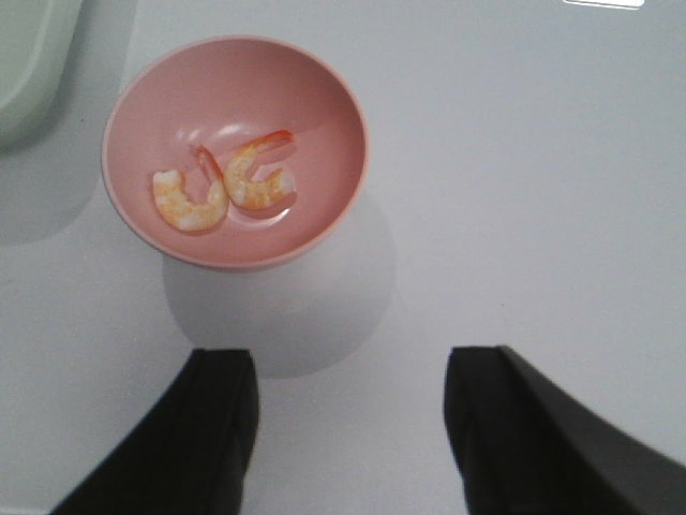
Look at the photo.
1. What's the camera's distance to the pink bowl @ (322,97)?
301 mm
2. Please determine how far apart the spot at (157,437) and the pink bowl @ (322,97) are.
246 mm
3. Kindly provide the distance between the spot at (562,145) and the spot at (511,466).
312 mm
